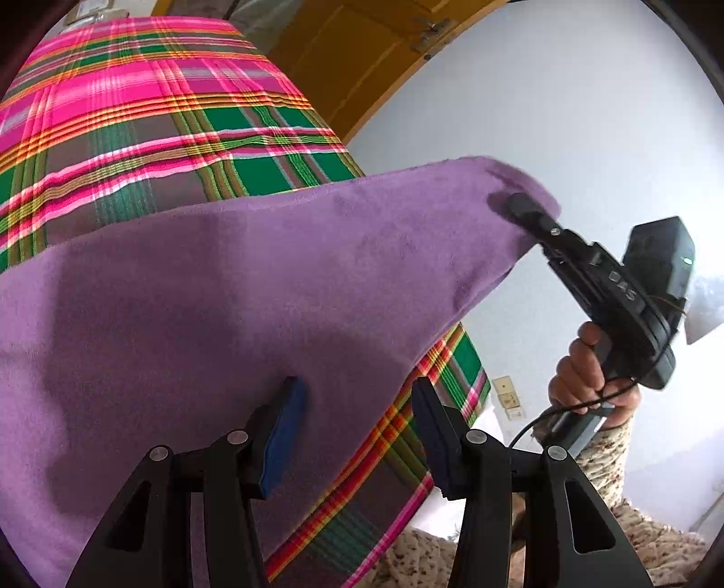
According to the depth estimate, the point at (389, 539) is 123 millimetres from the camera.
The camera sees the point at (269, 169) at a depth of 177 millimetres.
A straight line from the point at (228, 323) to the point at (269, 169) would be 127 millimetres long.
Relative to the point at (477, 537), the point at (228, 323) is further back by 73 millimetres.
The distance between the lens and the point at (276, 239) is 139 millimetres.
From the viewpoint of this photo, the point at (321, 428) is 120 millimetres away.
